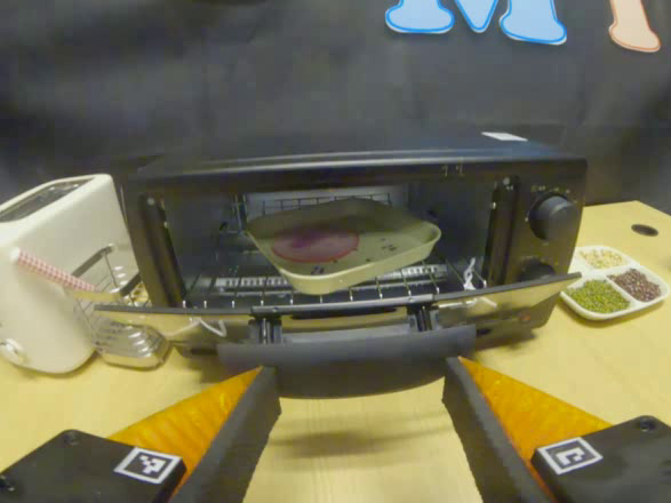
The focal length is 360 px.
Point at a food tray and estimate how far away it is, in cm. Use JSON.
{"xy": [396, 237], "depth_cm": 32.1}
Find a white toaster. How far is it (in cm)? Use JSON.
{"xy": [60, 222], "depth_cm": 27.7}
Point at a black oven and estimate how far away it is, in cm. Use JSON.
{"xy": [522, 216], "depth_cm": 25.8}
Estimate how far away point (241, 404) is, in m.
0.109
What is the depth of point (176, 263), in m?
0.268
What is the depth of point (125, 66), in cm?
49.0
